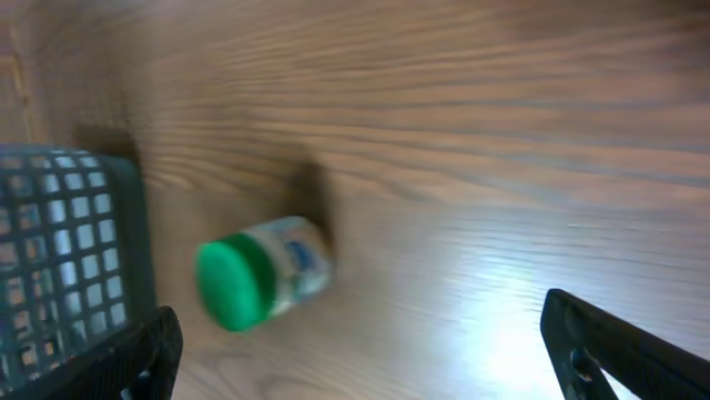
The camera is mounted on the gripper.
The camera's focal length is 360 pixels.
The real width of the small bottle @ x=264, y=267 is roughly 6 cm.
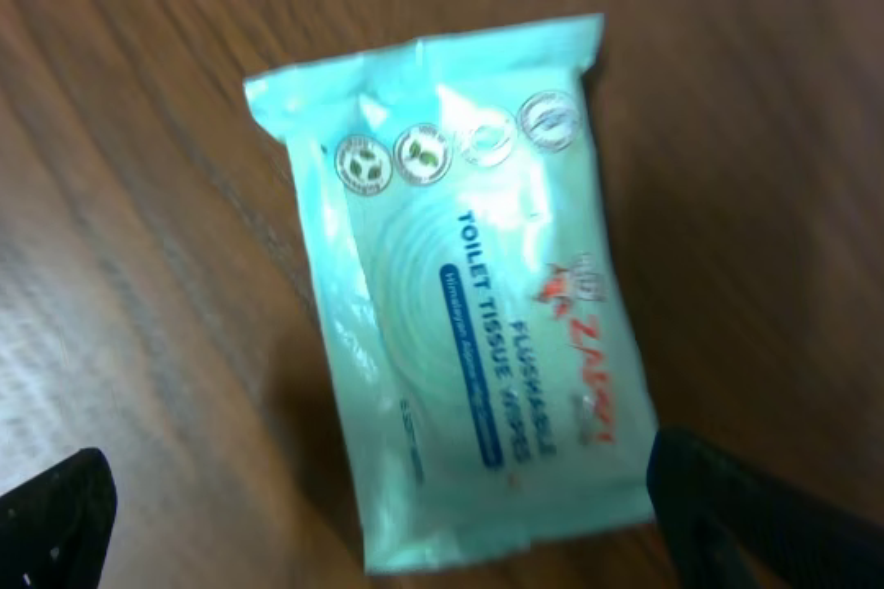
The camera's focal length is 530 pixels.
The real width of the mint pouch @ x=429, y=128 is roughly 7 cm.
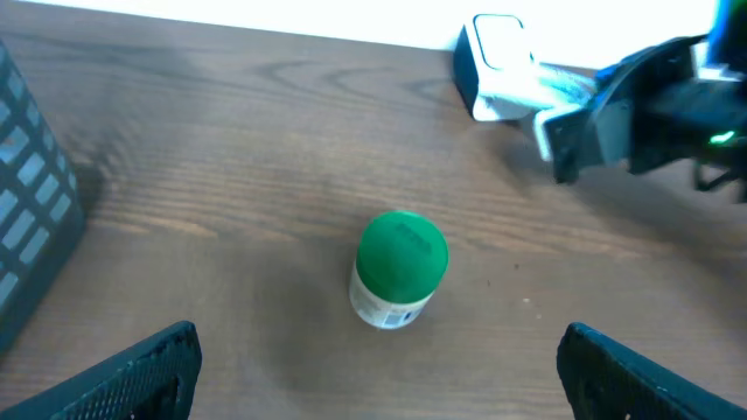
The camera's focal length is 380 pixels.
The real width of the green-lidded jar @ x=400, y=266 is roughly 6 cm.
